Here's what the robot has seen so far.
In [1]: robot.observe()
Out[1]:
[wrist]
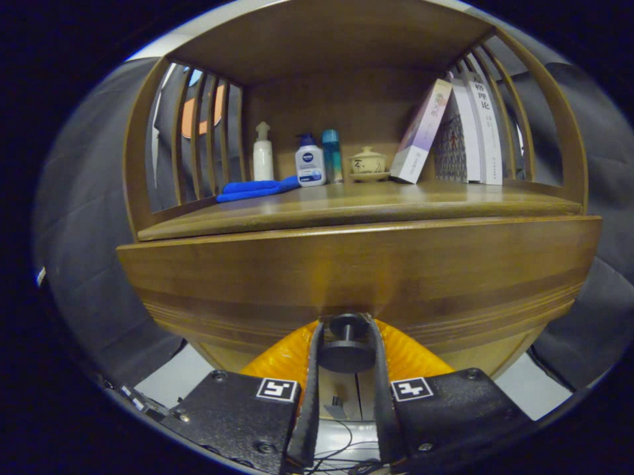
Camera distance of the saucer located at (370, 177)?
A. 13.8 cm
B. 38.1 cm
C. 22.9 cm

B. 38.1 cm

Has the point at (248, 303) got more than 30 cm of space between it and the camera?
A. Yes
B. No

B. No

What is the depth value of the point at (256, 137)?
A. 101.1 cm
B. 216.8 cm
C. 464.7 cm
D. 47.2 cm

D. 47.2 cm

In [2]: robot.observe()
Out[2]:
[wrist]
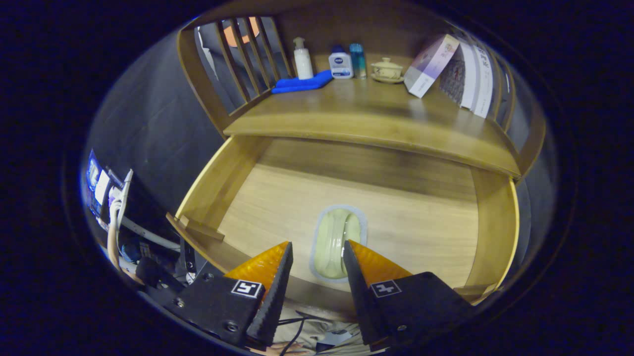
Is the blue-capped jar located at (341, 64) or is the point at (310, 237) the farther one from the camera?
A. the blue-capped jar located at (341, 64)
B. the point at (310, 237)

A. the blue-capped jar located at (341, 64)

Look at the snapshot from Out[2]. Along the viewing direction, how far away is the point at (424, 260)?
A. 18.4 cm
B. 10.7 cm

A. 18.4 cm

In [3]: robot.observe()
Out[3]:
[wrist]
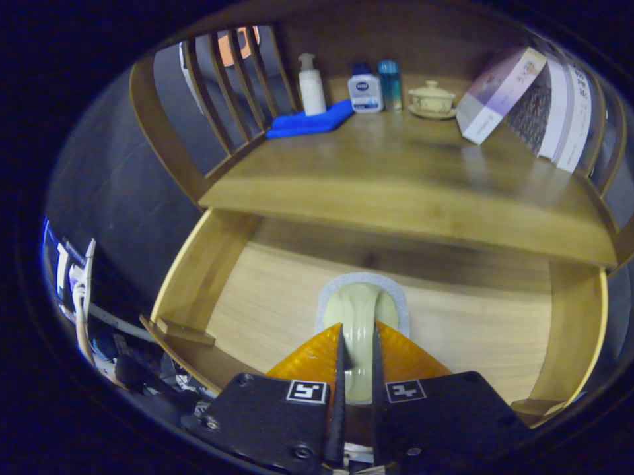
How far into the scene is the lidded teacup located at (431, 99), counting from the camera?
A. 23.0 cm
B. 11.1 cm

A. 23.0 cm

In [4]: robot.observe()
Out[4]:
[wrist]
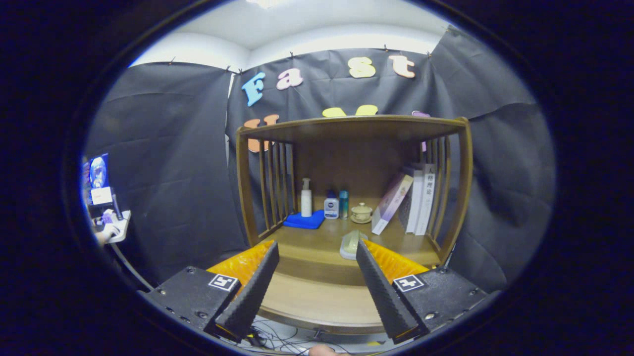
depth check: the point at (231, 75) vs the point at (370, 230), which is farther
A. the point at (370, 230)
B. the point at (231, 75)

B. the point at (231, 75)

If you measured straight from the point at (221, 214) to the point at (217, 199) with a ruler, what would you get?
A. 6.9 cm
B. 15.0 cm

B. 15.0 cm

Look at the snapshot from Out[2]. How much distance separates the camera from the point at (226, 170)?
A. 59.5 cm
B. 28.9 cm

B. 28.9 cm

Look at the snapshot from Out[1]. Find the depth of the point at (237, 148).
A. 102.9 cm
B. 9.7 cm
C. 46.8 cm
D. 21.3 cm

C. 46.8 cm

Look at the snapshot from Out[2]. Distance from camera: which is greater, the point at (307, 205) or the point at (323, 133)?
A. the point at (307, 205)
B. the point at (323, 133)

A. the point at (307, 205)

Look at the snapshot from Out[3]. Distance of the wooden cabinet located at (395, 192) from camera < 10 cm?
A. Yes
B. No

B. No

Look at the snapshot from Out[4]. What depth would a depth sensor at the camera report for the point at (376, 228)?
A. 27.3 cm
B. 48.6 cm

B. 48.6 cm

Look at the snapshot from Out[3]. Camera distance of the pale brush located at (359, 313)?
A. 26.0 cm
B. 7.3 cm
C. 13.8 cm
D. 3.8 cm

C. 13.8 cm

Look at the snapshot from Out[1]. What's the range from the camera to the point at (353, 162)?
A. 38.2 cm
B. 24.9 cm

A. 38.2 cm

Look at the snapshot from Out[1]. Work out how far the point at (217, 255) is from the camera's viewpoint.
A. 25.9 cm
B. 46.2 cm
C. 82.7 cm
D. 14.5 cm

D. 14.5 cm

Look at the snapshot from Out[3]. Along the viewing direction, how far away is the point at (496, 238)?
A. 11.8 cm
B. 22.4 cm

A. 11.8 cm

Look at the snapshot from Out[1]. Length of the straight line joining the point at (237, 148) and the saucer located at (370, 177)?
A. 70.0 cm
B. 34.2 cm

B. 34.2 cm

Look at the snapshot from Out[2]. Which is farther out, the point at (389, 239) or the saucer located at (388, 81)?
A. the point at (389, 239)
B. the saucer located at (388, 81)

B. the saucer located at (388, 81)

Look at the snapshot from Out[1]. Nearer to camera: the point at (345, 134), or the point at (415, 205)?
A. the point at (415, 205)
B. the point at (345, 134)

A. the point at (415, 205)

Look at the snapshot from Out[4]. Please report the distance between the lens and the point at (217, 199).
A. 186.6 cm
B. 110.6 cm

B. 110.6 cm

